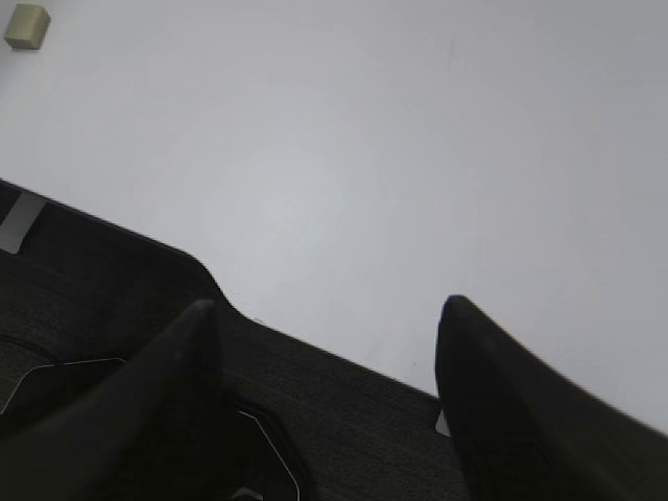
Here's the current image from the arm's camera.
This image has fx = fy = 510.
Query: What is the depth value of pixel 585,276?
(A) 0.690 m
(B) 0.318 m
(C) 1.496 m
Result: (B)
Query: For my depth test, please say which of pixel 474,419 and pixel 389,352 is the farther object.
(A) pixel 389,352
(B) pixel 474,419
Result: (A)
Query: Tell me how far into the scene pixel 303,222 sits, measured from the camera.
(A) 0.212 m
(B) 0.334 m
Result: (B)
Query: If you measured straight from pixel 474,419 to pixel 585,276 with a ruler, what would you get?
(A) 0.255 m
(B) 0.511 m
Result: (A)
Query: Estimate how far pixel 303,222 lies from pixel 118,222 in the physical scene.
(A) 0.121 m
(B) 0.080 m
(C) 0.053 m
Result: (A)
Query: How far is pixel 271,56 located from pixel 389,352?
(A) 0.228 m
(B) 0.137 m
(C) 0.379 m
Result: (A)
Query: Give the depth of pixel 423,305 relative to the camera.
(A) 0.984 m
(B) 0.314 m
(C) 0.556 m
Result: (B)
Query: what is distance of pixel 118,222 to the camera
(A) 0.611 m
(B) 0.338 m
(C) 0.187 m
(D) 1.102 m
Result: (B)
